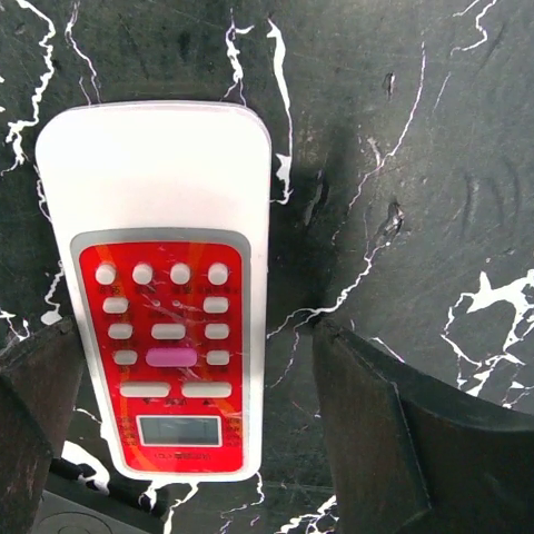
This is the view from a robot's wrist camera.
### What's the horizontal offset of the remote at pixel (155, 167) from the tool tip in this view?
left: 7 mm

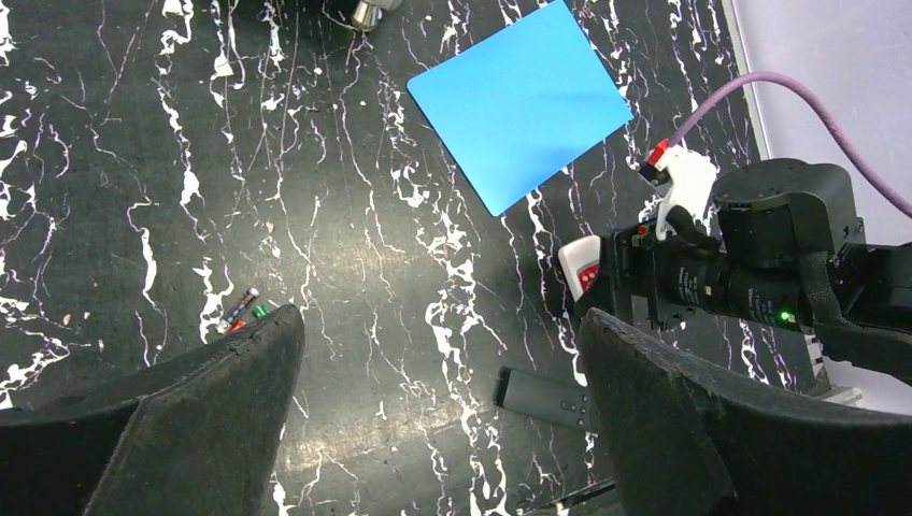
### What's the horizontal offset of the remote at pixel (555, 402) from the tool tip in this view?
right: 109 mm

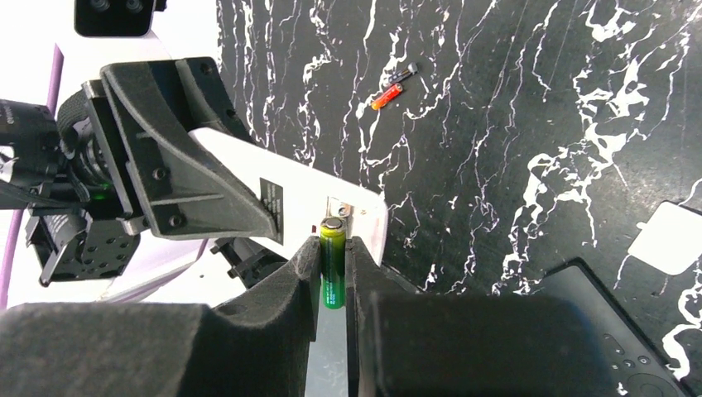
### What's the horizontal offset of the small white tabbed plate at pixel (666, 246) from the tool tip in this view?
right: 246 mm

